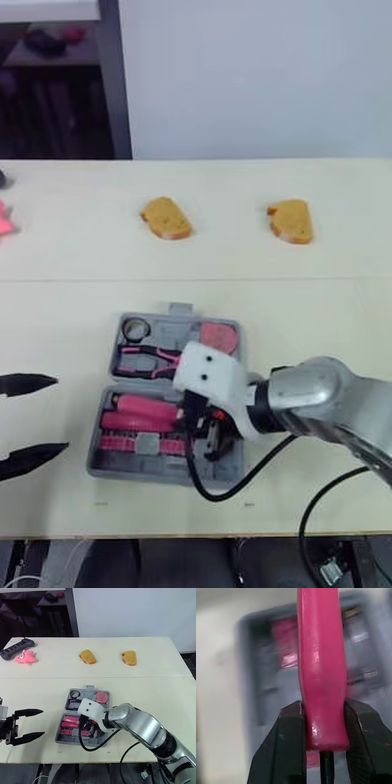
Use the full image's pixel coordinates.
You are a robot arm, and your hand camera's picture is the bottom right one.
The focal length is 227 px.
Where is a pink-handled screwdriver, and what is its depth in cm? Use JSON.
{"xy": [318, 648], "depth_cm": 9.1}
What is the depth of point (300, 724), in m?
0.075
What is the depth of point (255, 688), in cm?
18.2
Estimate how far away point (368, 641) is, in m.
0.183
